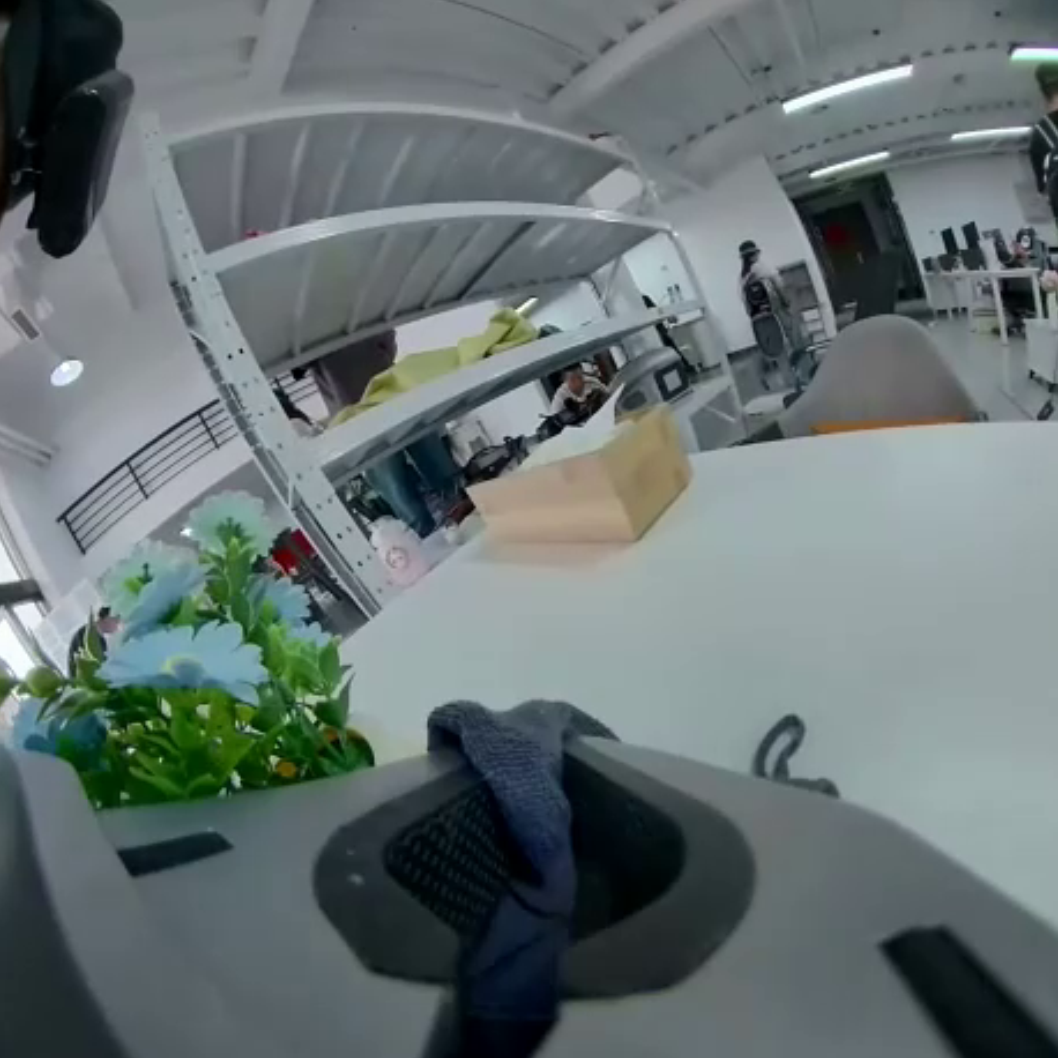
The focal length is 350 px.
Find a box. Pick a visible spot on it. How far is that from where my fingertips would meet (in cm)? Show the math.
Where the fingertips would meet: pixel (520, 733), depth ≈ 10.7 cm
Box: pixel (606, 493), depth ≈ 26.4 cm
Ahead = object depth − fingertip depth = 26.4 − 10.7 = 15.7 cm
Right of the fingertips ≈ 5.7 cm
Down from the fingertips ≈ -11.2 cm
Distance = √(ahead² + right² + down²) = √(15.7² + 5.7² + (-11.2)²) = 20.1 cm
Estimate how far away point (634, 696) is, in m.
0.159
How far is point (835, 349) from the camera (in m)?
0.610
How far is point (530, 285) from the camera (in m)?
1.440
